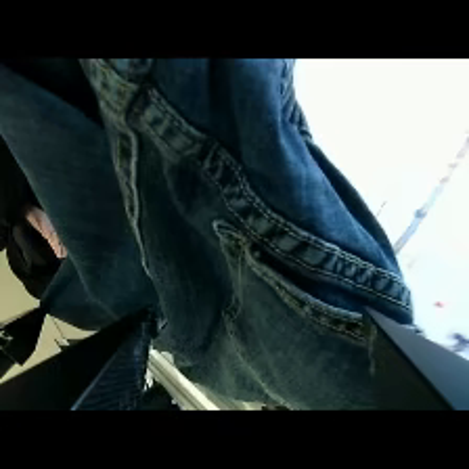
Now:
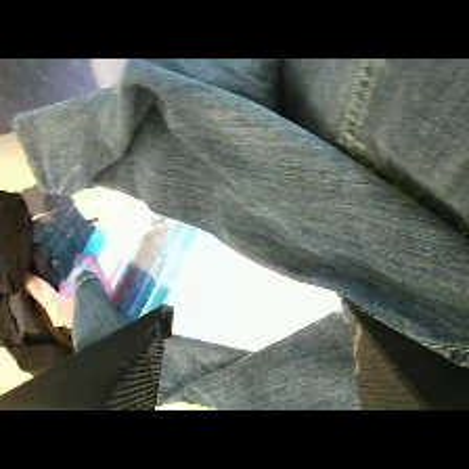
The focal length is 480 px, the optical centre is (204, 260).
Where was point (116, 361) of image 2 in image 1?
on the gripper
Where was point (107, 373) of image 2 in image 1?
on the gripper
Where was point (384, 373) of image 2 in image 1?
on the gripper
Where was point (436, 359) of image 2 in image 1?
on the gripper
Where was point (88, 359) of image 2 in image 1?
on the gripper
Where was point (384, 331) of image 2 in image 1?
on the gripper
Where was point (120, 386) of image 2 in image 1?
on the gripper
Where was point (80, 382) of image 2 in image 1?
on the gripper
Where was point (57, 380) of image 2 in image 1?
on the gripper
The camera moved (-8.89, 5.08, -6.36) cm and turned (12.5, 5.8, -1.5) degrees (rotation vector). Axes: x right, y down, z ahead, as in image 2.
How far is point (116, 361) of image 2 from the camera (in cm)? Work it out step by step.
Same point in image 1: it moves with the camera, so can't triangulate
Depth by eye ≈ 12.1 cm
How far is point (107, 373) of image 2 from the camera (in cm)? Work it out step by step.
Same point in image 1: it moves with the camera, so can't triangulate
Depth by eye ≈ 11.5 cm
